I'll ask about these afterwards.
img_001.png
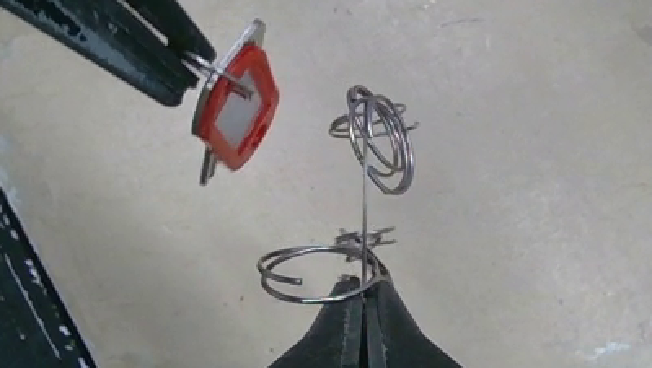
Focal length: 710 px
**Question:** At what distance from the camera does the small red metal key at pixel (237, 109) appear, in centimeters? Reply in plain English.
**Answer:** Roughly 13.6 centimeters from the viewpoint.

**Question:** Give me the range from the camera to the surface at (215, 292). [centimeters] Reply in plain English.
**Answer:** I'd say 38.3 centimeters.

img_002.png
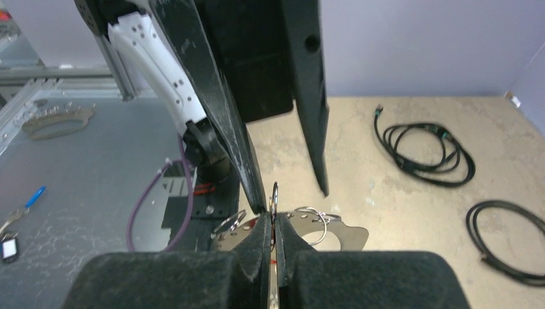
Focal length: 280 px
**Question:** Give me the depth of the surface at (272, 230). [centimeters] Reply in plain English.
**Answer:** Close to 11.4 centimeters.

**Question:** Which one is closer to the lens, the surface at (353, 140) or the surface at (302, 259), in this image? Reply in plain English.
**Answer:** The surface at (302, 259).

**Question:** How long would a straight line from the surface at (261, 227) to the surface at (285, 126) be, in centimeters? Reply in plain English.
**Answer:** My estimate is 56.0 centimeters.

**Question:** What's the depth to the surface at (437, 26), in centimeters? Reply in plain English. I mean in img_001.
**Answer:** 41.5 centimeters.

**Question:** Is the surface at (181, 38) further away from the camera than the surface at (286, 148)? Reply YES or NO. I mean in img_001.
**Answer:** NO

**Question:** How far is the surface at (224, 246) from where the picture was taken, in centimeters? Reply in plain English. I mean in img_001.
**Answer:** It's roughly 38.8 centimeters from the lens.

